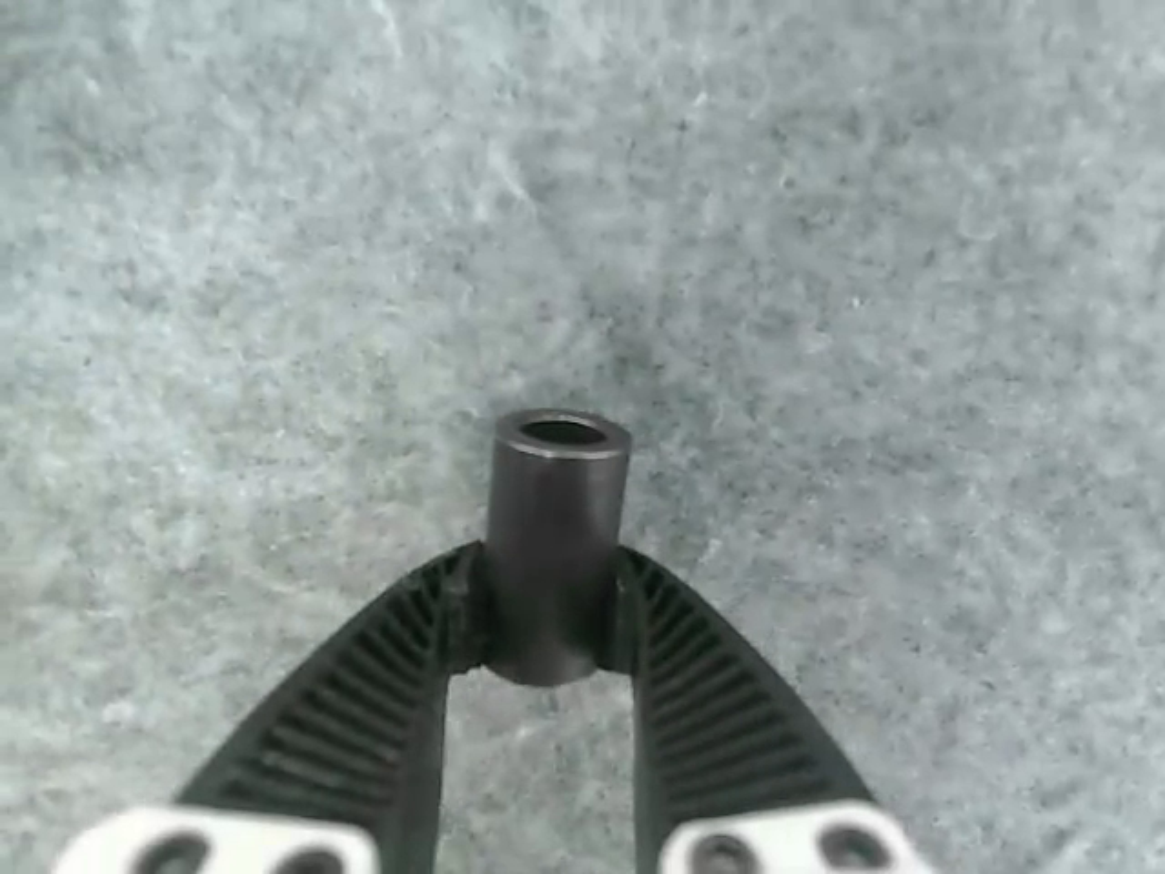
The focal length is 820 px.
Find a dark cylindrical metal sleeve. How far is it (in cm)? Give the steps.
Location: (559, 459)
Endpoints: (538, 686), (565, 412)
Size in pixels = √((565 − 538)² + (686 − 412)²) = 275 px
True size ≈ 4.0 cm
Distance = focal length × true size / size in pixels = 820 × 4.0 / 275 = 11.9 cm
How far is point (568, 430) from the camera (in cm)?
12.2
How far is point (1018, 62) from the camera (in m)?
0.134
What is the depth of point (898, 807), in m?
0.151
